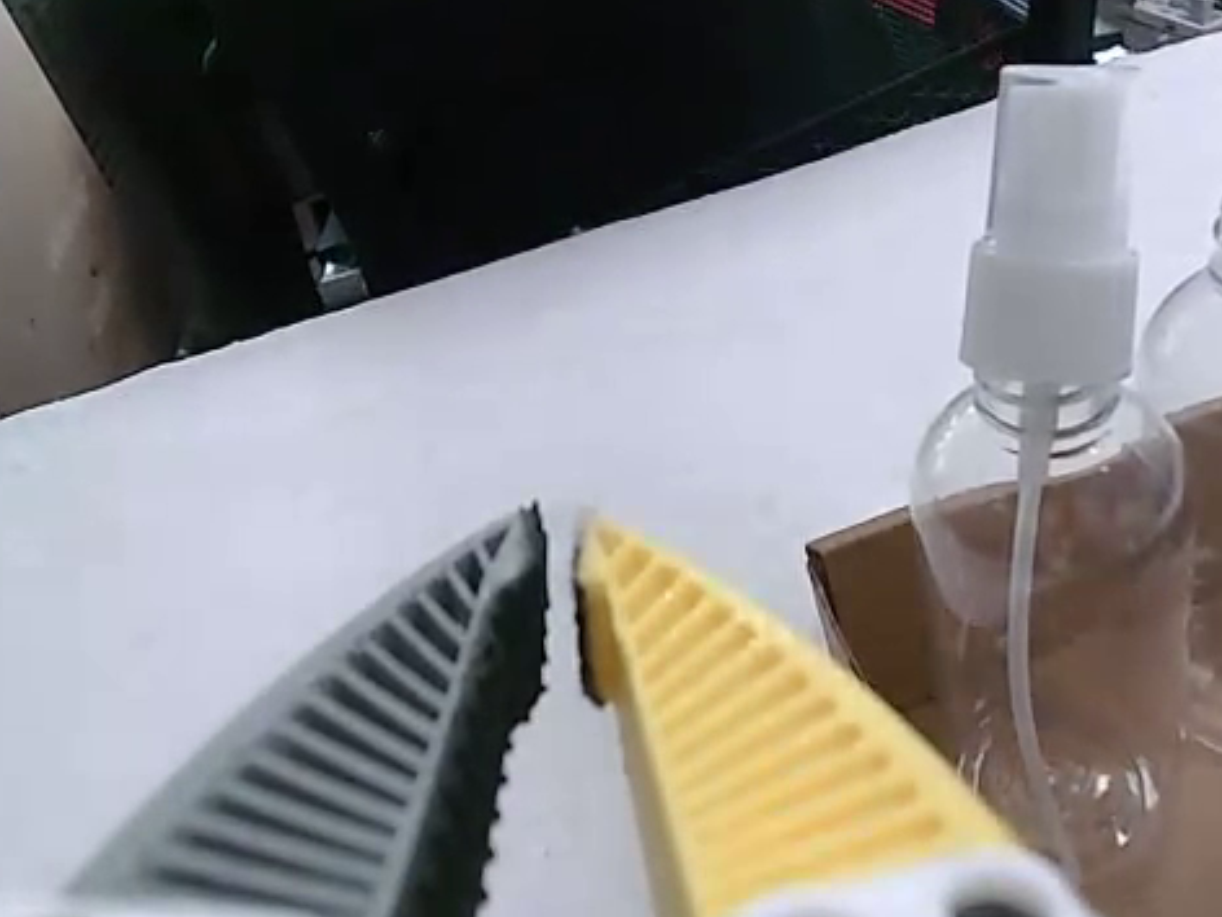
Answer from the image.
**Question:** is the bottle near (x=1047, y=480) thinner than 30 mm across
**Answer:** No.

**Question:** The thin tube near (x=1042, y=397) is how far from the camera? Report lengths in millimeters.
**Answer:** 170

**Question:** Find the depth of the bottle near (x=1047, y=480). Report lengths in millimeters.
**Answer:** 175

